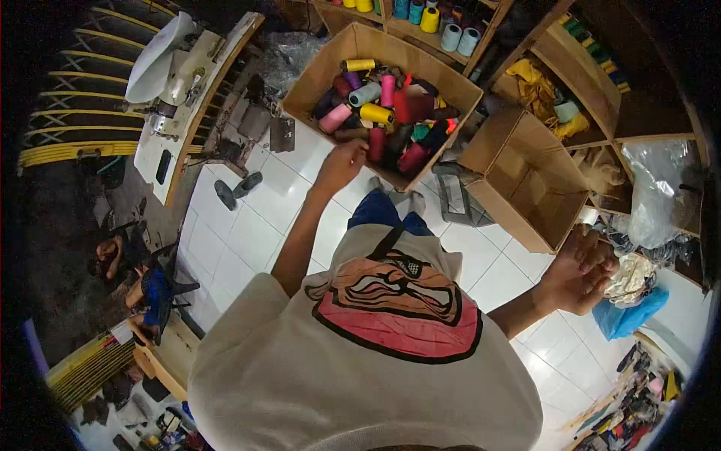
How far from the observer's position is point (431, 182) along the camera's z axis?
1.299 metres

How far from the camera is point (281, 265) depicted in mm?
393

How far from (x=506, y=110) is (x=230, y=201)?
5.816ft

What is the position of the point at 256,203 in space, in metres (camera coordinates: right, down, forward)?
(-0.765, -0.198, 1.487)

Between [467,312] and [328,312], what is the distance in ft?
0.578

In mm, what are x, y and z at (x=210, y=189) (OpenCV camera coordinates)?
(-1234, -330, 1513)

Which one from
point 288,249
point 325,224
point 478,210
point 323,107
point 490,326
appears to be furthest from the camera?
point 325,224

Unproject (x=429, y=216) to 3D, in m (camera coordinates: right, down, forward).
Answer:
(0.366, -0.085, 1.287)

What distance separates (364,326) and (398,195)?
41.76 inches

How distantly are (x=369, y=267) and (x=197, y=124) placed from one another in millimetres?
960

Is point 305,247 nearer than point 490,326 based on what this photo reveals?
No

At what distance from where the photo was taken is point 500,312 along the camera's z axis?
0.312 m

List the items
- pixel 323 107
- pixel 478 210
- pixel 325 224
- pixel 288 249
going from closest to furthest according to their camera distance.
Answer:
pixel 288 249, pixel 323 107, pixel 478 210, pixel 325 224

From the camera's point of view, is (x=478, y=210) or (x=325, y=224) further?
(x=325, y=224)

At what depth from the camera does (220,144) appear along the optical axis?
55.31 inches

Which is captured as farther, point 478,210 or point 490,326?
point 478,210

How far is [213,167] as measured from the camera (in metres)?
1.470

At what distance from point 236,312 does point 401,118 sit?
672 millimetres

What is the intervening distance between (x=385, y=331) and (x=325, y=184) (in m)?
0.301

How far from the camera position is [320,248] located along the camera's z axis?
146.4 centimetres

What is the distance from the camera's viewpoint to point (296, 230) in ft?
1.330

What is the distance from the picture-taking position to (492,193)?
55.6 centimetres

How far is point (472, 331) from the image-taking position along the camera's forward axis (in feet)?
0.809
